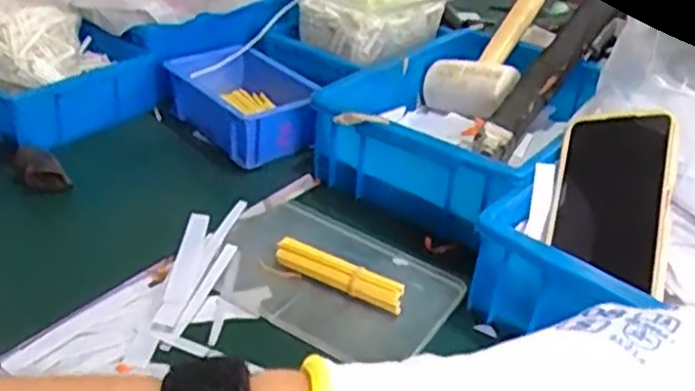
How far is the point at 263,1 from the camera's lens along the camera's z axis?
77.0 centimetres

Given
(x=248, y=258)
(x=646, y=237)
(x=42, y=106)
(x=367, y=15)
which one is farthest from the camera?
(x=367, y=15)

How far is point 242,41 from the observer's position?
761 mm

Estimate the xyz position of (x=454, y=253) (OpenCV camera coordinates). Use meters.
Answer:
(0.086, 0.046, 0.582)

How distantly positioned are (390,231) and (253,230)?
0.386 feet

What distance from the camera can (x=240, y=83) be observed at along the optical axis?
29.51 inches

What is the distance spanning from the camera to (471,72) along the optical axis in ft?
2.30

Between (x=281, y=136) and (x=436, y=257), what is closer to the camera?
(x=436, y=257)

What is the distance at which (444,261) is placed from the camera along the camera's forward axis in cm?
58.6

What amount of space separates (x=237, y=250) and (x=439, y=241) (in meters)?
0.16

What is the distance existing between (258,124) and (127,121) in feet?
0.50

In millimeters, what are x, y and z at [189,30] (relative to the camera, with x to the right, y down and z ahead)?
(-154, -161, 706)

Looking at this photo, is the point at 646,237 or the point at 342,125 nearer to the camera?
the point at 646,237

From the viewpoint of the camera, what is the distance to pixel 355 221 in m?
0.63

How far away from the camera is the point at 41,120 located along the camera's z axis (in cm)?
63.7

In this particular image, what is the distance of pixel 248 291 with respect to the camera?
1.711 feet

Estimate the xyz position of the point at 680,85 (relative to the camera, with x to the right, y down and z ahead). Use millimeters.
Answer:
(237, -79, 518)

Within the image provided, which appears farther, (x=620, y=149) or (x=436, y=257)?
(x=436, y=257)

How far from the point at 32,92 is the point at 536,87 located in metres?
0.45

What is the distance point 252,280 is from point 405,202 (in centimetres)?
14.8

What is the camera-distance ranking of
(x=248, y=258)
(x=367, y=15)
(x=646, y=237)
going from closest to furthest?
(x=646, y=237)
(x=248, y=258)
(x=367, y=15)

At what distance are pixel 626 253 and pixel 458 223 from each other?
0.13 metres

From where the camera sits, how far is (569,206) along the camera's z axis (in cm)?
52.4
